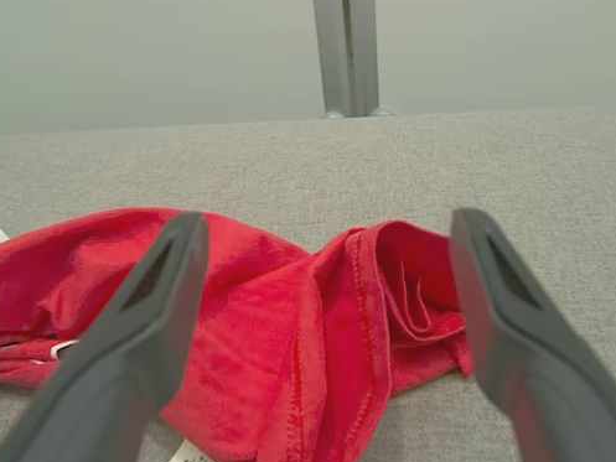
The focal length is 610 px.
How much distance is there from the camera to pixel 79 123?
2.852ft

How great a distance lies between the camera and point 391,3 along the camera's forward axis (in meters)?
0.727

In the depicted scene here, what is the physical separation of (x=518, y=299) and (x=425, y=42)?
0.718 metres

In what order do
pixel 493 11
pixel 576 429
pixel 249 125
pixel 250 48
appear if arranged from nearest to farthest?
pixel 576 429
pixel 249 125
pixel 493 11
pixel 250 48

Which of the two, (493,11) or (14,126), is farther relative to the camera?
(14,126)

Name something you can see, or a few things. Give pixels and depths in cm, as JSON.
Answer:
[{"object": "garment", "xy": [283, 331], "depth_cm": 26.8}]

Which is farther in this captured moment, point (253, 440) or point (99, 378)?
point (253, 440)

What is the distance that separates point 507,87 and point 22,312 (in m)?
0.660

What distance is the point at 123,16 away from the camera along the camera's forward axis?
771mm

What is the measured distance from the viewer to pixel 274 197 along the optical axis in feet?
1.319

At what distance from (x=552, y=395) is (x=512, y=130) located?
0.413 metres

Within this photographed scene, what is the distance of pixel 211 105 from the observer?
0.830m

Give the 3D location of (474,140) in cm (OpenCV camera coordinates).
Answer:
(12.4, -6.7, 45.0)

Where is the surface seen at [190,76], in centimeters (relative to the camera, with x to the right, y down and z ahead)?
(-15.8, -20.9, 80.9)

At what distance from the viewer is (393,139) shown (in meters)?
0.464

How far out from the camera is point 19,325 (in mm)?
283

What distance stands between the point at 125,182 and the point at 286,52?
15.90 inches

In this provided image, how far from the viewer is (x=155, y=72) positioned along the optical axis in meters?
0.810
